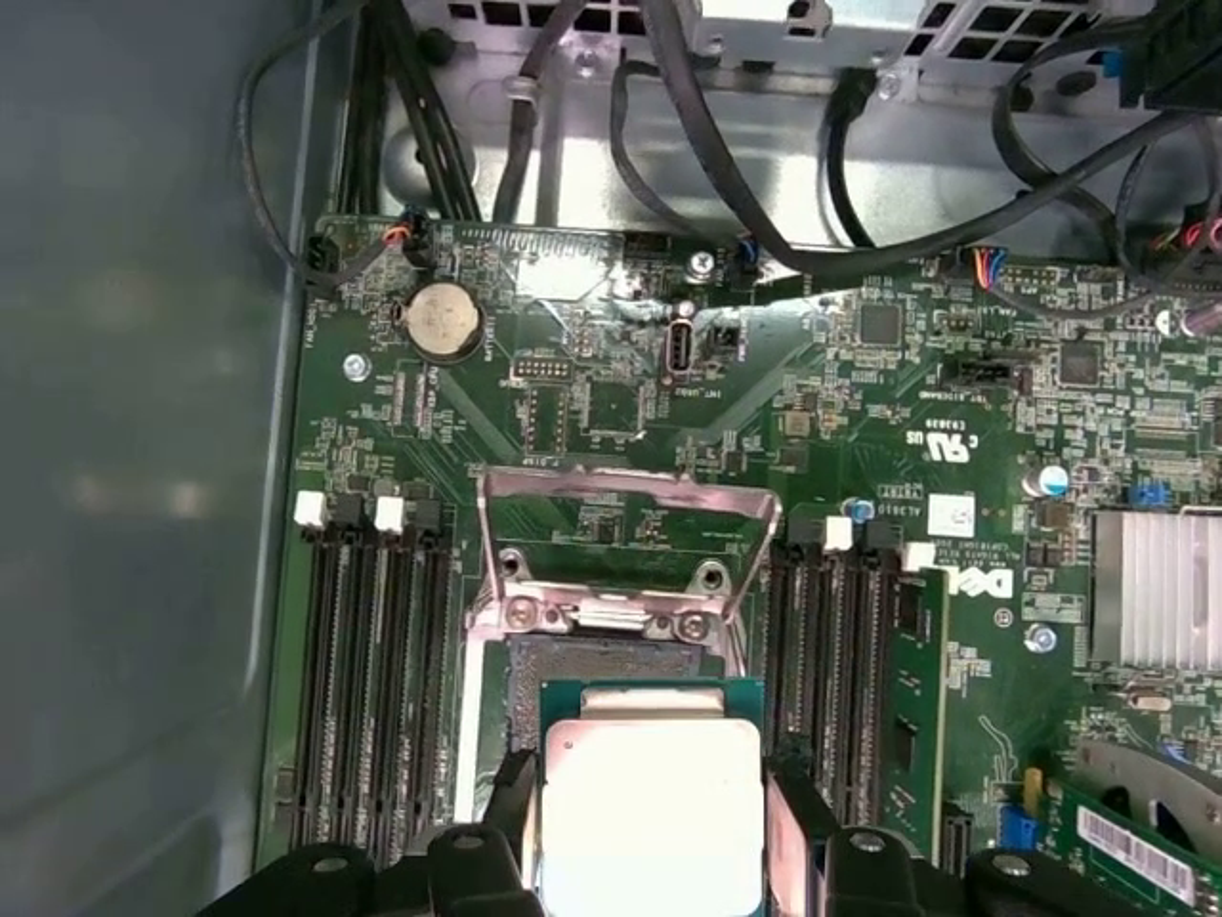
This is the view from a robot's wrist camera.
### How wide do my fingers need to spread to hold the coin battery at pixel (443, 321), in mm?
roughly 22 millimetres

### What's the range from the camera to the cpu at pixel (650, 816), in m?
roughly 0.146 metres

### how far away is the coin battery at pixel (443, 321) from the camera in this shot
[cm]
roughly 20.7 centimetres

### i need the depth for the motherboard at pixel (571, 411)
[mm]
roughly 212 millimetres

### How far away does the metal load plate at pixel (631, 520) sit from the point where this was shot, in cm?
roughly 21.0 centimetres

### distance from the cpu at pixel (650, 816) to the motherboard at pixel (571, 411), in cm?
roughly 10.8 centimetres

